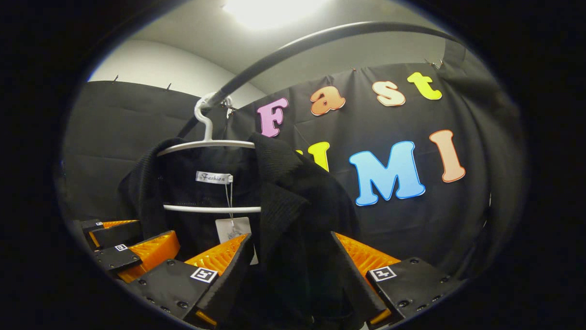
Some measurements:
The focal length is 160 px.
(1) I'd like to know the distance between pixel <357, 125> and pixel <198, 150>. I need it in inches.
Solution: The actual distance between pixel <357, 125> and pixel <198, 150> is close to 29.2 in.
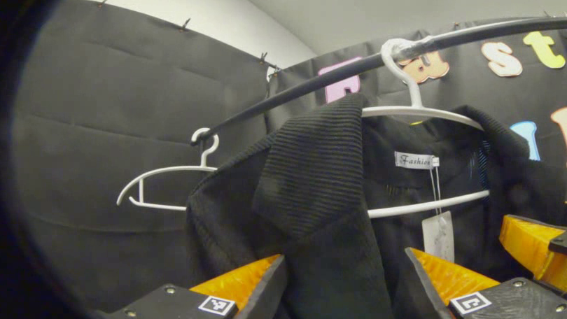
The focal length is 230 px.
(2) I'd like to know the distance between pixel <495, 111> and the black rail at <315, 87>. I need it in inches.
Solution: The actual distance between pixel <495, 111> and the black rail at <315, 87> is close to 29.6 in.
